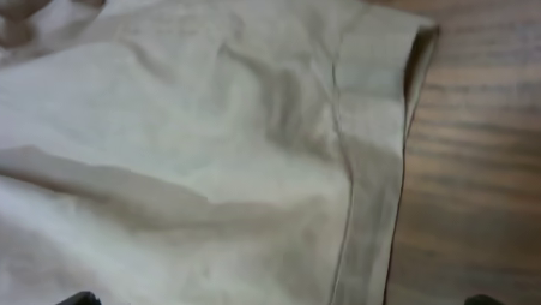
**Question:** Which one is closer to the lens, the hem at column 368, row 233 or pixel column 71, row 75, in this image?
**Answer:** The hem at column 368, row 233

**Question:** distance pixel column 71, row 75 and the hem at column 368, row 233
Give it in mm.
**Answer:** Approximately 220mm

**Question:** At what distance from the camera does pixel column 220, row 156 appear, in mm?
**Answer:** Approximately 213mm

**Question:** Need the closer of pixel column 454, row 197 and pixel column 198, row 184 to the camera.
**Answer:** Pixel column 454, row 197

**Question:** What distance separates pixel column 199, row 283 from pixel column 454, row 197, in mm?
**Answer:** Approximately 146mm

**Question:** When you look at this photo, can you tell me which of the two, pixel column 64, row 181 or pixel column 199, row 283, is positioned farther away from the camera that took it?
**Answer:** Pixel column 64, row 181

**Question:** How far into the scene is pixel column 167, row 67, counting from the camera, in mm?
**Answer:** Approximately 226mm

